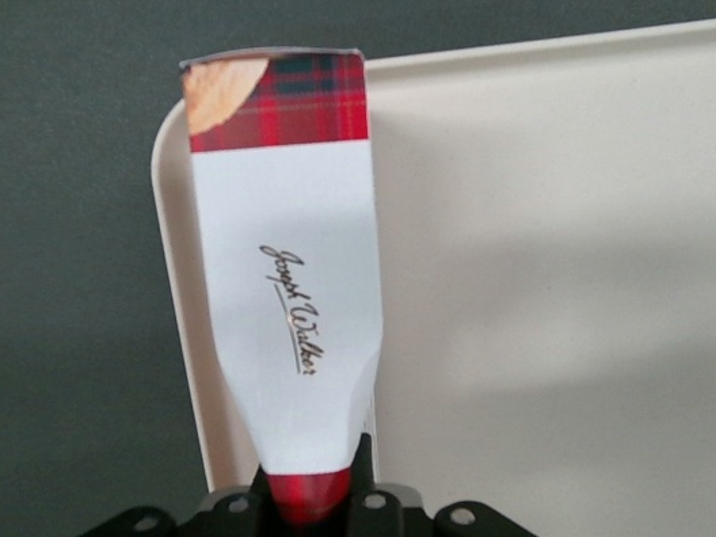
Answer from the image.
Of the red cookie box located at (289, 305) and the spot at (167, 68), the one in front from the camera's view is the red cookie box located at (289, 305).
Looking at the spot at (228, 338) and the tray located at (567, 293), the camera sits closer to the spot at (228, 338).
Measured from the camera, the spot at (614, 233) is 8.0 inches away.
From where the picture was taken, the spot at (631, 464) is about 8.6 inches away.
